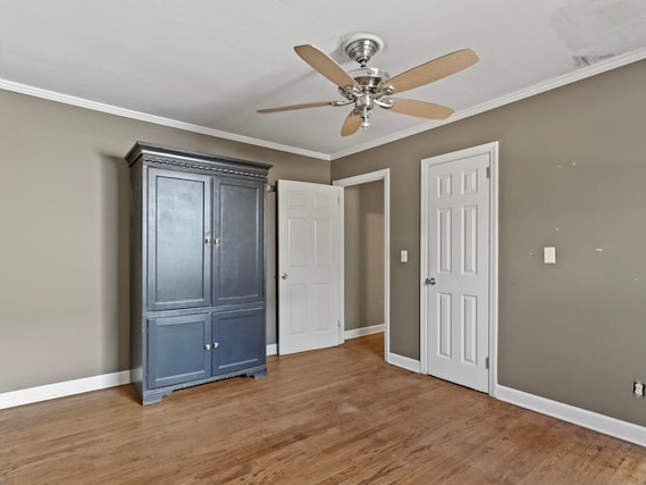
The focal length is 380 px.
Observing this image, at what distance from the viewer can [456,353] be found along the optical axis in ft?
11.1

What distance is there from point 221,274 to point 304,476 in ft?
6.07

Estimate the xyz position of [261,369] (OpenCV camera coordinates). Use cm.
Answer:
(-58, 122, 362)

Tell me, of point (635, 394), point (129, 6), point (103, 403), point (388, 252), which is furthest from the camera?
point (388, 252)

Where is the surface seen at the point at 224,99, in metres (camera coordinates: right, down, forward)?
(-0.83, -1.20, 3.18)

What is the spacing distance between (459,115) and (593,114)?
42.0 inches

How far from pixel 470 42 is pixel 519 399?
2.62m

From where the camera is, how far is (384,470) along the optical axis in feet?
6.87

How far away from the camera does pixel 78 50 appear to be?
95.7 inches

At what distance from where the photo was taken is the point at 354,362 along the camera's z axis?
408cm

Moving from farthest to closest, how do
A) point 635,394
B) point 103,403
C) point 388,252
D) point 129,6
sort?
point 388,252, point 103,403, point 635,394, point 129,6

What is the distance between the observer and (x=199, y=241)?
328 centimetres

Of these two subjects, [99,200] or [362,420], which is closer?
[362,420]

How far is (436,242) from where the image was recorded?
3.60 metres

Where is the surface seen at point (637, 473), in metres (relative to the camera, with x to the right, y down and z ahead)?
(1.74, 1.27, 2.05)

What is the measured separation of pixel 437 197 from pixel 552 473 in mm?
2288

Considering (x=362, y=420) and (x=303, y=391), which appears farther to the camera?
(x=303, y=391)

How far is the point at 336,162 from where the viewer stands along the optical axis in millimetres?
4962

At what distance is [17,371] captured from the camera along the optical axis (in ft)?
9.78

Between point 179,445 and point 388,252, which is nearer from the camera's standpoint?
point 179,445

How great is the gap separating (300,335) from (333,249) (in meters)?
1.13

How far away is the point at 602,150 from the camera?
253 cm

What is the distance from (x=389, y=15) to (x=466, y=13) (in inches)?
15.8
